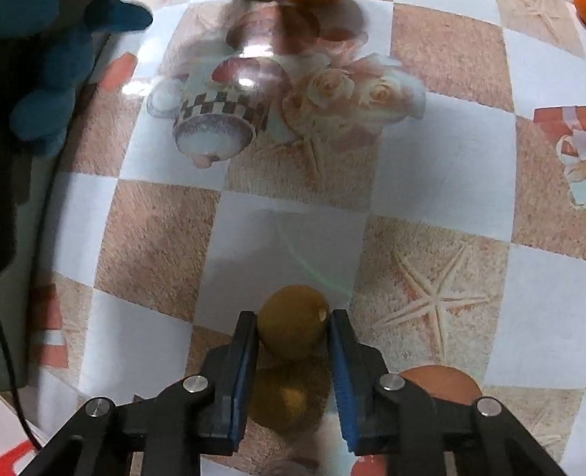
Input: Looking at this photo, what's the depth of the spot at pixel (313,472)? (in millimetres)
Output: 118 millimetres
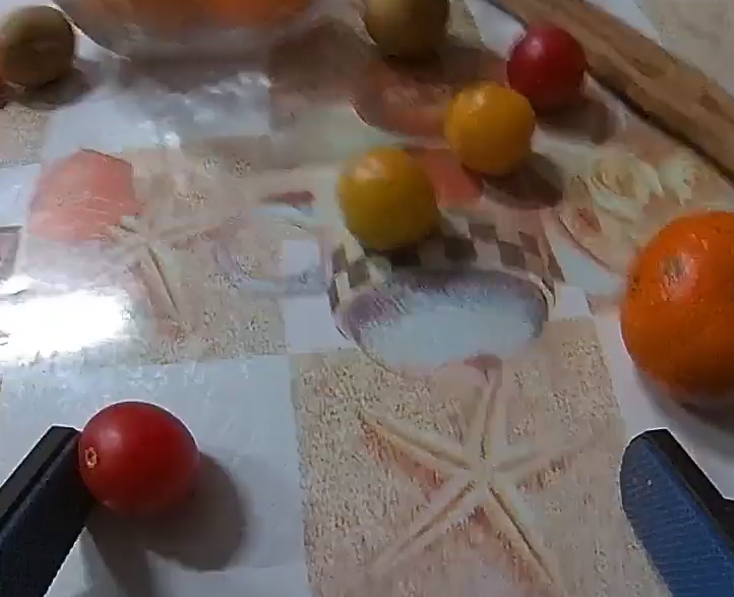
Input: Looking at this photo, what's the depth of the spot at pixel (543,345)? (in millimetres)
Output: 129 millimetres
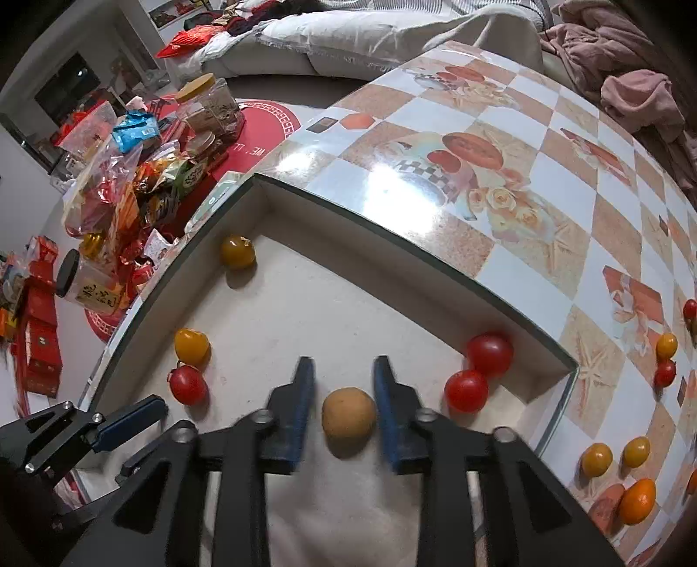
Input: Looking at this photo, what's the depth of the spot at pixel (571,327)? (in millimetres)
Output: 118 millimetres
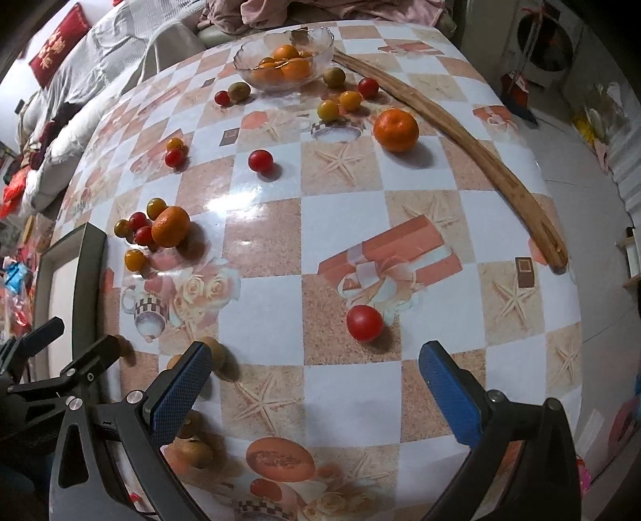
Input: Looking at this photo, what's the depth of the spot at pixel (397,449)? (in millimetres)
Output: 134 millimetres
